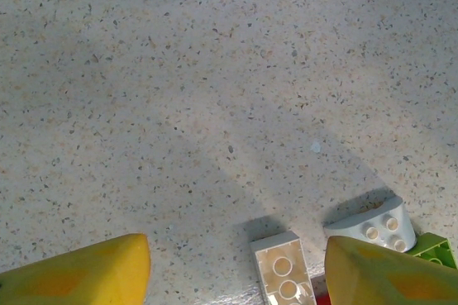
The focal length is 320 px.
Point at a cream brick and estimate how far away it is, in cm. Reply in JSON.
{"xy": [283, 288], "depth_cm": 21.2}
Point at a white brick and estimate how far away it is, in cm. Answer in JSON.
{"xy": [377, 226], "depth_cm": 22.2}
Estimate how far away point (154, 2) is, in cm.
22.7
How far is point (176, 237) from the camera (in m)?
0.225
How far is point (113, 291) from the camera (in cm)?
6.8
